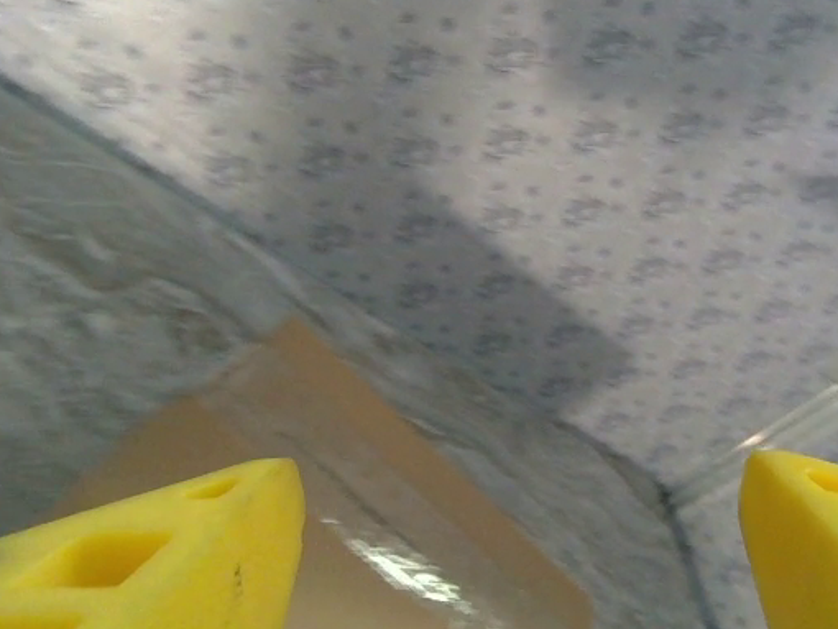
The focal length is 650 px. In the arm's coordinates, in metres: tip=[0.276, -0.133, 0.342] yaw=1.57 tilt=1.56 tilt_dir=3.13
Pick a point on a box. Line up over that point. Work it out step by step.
Box: pixel (411, 559)
Going straight down, the gripper lands: below the image
Gap right in the image ~ 0.100 m
Gap up in the image ~ 0.129 m
Image right, in the arm's axes = (cos(yaw), sin(yaw)) = (cos(1.57), sin(1.57)) = (0.001, 1.000)
Image up, in the arm's axes = (-sin(yaw), cos(yaw)) = (-1.000, 0.001)
Move = gap right * image right + gap up * image up = 0.100 * (0.001, 1.000) + 0.129 * (-1.000, 0.001) = (-0.129, 0.100) m
New position = tip + move = (0.276, -0.133) + (-0.129, 0.100) = (0.147, -0.033) m
Distance to move = sqrt((-0.129)**2 + 0.100**2) = 0.163 m
Lined up before moving (within 0.02 m)? 0.163 >= 0.02, so no
